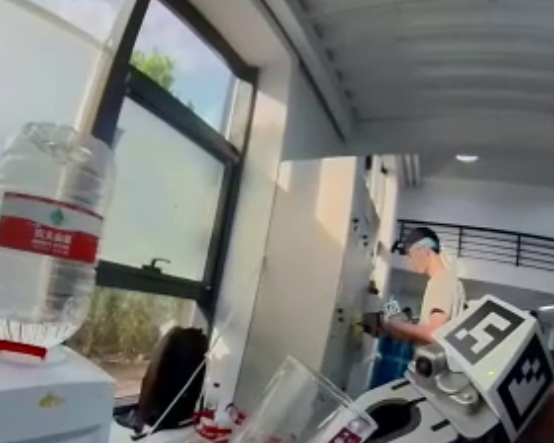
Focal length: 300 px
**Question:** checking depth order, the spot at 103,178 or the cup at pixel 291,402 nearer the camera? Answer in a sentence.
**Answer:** Of the spot at 103,178 and the cup at pixel 291,402, nearest the camera position is the cup at pixel 291,402.

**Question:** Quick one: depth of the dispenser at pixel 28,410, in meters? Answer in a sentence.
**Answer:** Looking through the camera, the dispenser at pixel 28,410 is about 0.309 meters away.

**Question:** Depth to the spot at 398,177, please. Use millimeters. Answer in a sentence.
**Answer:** The spot at 398,177 appears at a camera distance of 7983 millimeters.

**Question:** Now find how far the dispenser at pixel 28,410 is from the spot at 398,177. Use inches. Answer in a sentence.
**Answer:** The segment joining the spot at 398,177 and the dispenser at pixel 28,410 has a length of 337.5 inches.

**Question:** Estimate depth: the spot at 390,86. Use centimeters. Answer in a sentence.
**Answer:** The camera sees the spot at 390,86 at a depth of 258.2 centimeters.

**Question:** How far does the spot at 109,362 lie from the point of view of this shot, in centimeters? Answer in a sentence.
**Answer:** The camera sees the spot at 109,362 at a depth of 116.5 centimeters.

